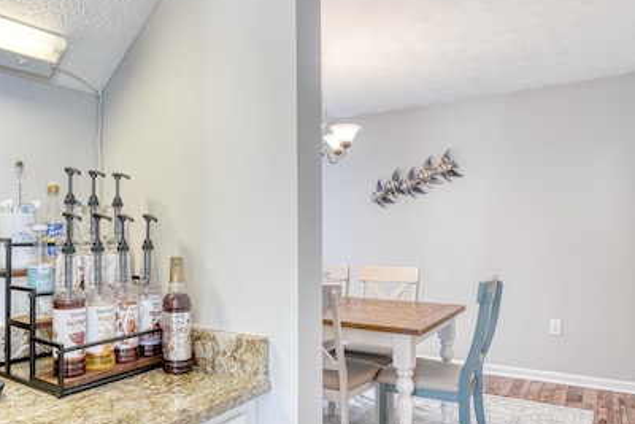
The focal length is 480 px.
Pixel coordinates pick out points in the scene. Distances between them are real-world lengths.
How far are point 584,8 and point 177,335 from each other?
8.88 feet

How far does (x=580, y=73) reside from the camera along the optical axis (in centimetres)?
385

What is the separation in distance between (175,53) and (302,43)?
0.43 meters

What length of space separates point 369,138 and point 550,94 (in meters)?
1.50

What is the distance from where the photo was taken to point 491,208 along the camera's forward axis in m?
4.28

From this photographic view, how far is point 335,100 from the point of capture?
4328mm

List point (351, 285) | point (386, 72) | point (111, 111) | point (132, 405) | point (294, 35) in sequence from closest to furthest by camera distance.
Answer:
point (132, 405), point (294, 35), point (111, 111), point (386, 72), point (351, 285)

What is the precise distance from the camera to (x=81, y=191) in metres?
1.48

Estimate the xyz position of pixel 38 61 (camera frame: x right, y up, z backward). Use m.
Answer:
(-0.80, 0.43, -1.31)

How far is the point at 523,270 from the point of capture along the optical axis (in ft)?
13.7

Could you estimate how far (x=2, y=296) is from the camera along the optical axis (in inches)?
48.8

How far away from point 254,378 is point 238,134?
0.62m

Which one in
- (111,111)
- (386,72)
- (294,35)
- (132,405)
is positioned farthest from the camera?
(386,72)

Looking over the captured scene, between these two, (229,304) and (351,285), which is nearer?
(229,304)

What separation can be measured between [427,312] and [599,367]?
1.90 m

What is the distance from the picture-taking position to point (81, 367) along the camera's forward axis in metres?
1.07

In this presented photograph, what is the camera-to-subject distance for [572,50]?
11.0 feet

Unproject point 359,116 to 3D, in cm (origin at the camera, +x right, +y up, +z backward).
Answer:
(38, 92, -486)

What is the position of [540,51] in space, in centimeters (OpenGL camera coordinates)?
(139, 102, -336)

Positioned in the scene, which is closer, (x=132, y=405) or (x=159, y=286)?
(x=132, y=405)

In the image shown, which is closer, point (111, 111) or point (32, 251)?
point (32, 251)

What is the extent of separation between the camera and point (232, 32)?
1282mm

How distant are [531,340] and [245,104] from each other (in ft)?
12.0
